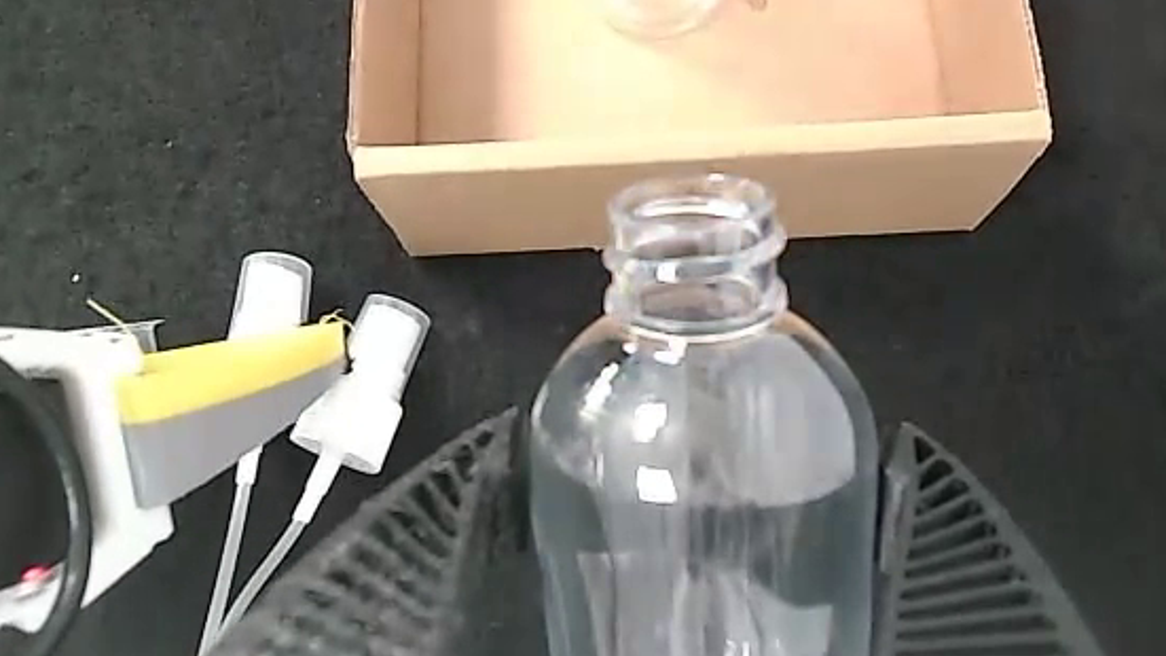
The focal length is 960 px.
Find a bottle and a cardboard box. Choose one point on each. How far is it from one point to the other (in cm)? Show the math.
Bottle: pixel (720, 456), depth ≈ 11.0 cm
Cardboard box: pixel (862, 75), depth ≈ 28.5 cm
Offset across the image ≈ 10.5 cm
Depth offset = 28.5 - 11.0 = 17.5 cm
Total distance = √(offset across the image² + depth offset²) = √(10.5² + 17.5²) = 20.4 cm
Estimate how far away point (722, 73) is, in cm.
28.9
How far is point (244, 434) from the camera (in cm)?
20.4
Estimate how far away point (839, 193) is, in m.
0.245
